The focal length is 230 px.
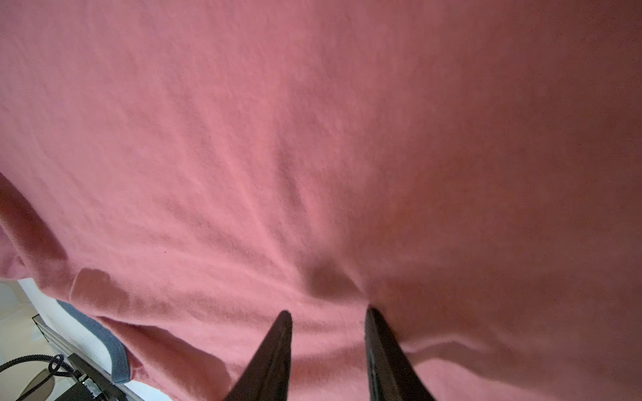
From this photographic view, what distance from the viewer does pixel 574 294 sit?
62mm

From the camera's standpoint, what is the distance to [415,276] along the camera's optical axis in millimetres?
79

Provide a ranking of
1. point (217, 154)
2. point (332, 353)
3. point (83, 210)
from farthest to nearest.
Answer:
1. point (83, 210)
2. point (332, 353)
3. point (217, 154)

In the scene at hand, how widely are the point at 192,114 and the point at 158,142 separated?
0.090 feet

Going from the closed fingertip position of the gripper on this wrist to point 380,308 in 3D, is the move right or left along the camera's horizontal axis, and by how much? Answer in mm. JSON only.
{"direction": "right", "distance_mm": 22}

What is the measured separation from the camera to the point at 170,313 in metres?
0.16

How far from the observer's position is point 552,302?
0.07 meters

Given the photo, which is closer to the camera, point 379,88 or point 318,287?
point 379,88

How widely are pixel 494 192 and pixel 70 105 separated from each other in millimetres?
186

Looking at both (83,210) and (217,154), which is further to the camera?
(83,210)

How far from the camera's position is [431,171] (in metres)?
0.07

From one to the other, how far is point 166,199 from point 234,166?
2.01 inches

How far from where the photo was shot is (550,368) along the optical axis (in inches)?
2.79

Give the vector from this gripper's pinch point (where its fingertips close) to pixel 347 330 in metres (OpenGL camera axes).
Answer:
(0.011, -0.007, -0.008)

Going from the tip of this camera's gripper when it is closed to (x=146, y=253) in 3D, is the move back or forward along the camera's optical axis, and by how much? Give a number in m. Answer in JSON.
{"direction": "forward", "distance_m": 0.043}

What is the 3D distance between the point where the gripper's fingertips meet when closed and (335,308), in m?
0.008

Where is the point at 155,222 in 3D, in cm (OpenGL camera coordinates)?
(-9.2, -1.4, -12.0)

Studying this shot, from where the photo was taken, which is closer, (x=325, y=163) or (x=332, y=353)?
(x=325, y=163)

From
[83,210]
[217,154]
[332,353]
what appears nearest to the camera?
[217,154]

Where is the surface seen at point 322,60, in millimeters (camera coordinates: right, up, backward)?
(-1, 35, -62)

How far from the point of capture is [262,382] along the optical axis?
0.200 feet

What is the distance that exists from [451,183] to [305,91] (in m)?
0.05

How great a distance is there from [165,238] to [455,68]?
146 millimetres

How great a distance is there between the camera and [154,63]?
0.269 feet

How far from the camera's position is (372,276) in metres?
0.09

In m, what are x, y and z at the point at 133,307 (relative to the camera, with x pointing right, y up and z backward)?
(-0.152, -0.082, -0.176)
